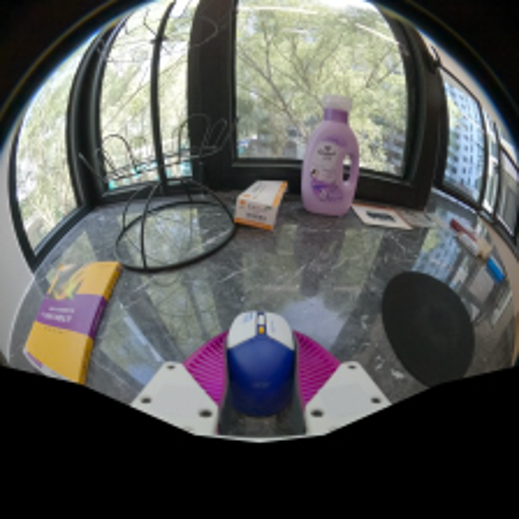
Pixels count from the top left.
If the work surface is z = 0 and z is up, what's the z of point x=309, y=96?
About 28.5 cm
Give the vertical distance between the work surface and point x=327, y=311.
About 0.0 cm
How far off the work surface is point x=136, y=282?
About 0.0 cm
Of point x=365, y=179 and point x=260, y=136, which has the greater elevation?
Point x=260, y=136
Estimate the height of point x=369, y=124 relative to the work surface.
About 23.6 cm
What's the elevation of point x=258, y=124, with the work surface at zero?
About 18.9 cm
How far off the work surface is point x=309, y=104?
About 25.9 cm
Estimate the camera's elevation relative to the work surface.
About 19.2 cm
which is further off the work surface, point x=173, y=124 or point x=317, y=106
Point x=317, y=106
